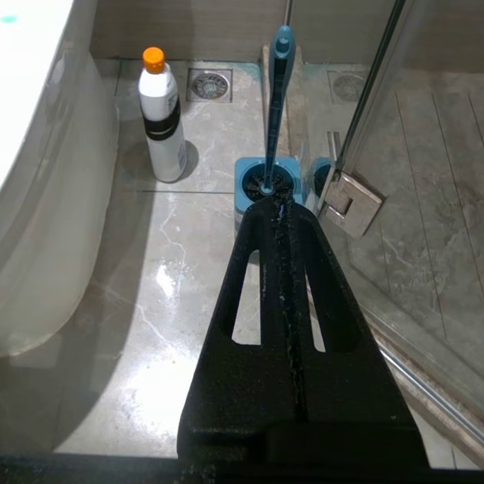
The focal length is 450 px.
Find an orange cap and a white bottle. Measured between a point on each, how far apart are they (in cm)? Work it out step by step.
Orange cap: pixel (153, 55), depth ≈ 60.6 cm
White bottle: pixel (159, 97), depth ≈ 63.4 cm
Gap across the image ≈ 4.8 cm
Depth gap = 63.4 - 60.6 = 2.8 cm
Straight-line distance = √(gap across the image² + depth gap²) = √(4.8² + 2.8²) = 5.6 cm
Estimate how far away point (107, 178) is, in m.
0.760
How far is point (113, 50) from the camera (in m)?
0.876
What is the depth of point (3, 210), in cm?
37.6
